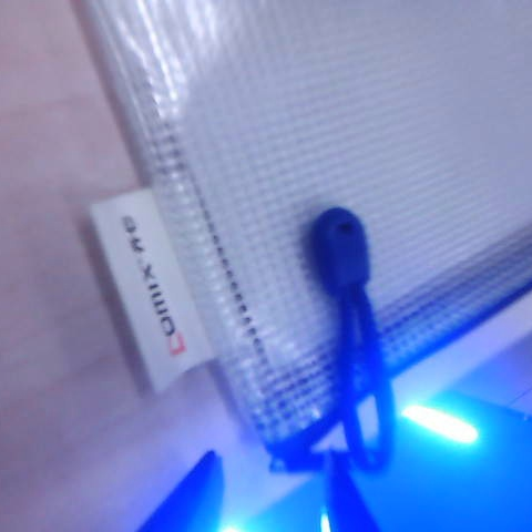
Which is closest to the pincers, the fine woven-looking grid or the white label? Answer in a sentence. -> I'd say the white label.
